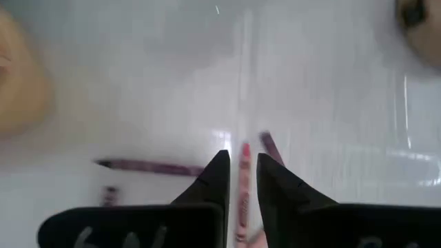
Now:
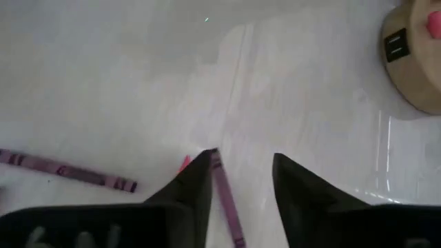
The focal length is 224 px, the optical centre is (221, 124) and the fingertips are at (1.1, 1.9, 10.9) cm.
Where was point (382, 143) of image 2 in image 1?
[401, 104]
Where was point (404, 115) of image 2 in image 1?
[423, 76]
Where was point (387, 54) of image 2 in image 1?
[406, 22]
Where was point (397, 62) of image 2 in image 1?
[416, 29]
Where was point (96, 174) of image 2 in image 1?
[181, 167]
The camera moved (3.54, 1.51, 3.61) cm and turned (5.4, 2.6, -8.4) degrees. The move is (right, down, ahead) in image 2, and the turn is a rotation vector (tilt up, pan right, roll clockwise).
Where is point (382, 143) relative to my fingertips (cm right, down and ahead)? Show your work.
Same point in image 1: (401, 104)
Lens distortion: small
With the camera's turn undone = (401, 104) rotated by (-5.4, -2.6, 8.4) degrees = (385, 150)
Parallax in y = 150 - 143 = 7 px, too small to triangulate
Depth ≈ 23.8 cm
Right of the camera ≈ 17.3 cm
Down from the camera ≈ 2.1 cm
From the fingertips = (right, down, depth) - fingertips = (17.3, 2.1, 23.8) - (1.1, 1.9, 10.9) = (16.2, 0.2, 12.9) cm
Between the fingers? no
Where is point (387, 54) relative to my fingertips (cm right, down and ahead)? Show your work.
Same point in image 1: (406, 22)
Lens distortion: small
With the camera's turn undone = (406, 22) rotated by (-5.4, -2.6, 8.4) degrees = (395, 75)
Parallax in y = 75 - 54 = 21 px
Pixels from centre = 75 - 124 = -49 px
Depth = (focal length * move down - pixels from centre * move ahead) / parallax = (224 * 1.51 - (-49) * 3.61) / 21 = (338.24 - (-176.89)) / 21 = 515.13 / 21 = 24.5 cm
Right of the camera ≈ 18.4 cm
Down from the camera ≈ -7.8 cm
From the fingertips = (right, down, depth) - fingertips = (18.4, -7.8, 24.5) - (1.1, 1.9, 10.9) = (17.3, -9.7, 13.6) cm
Between the fingers? no
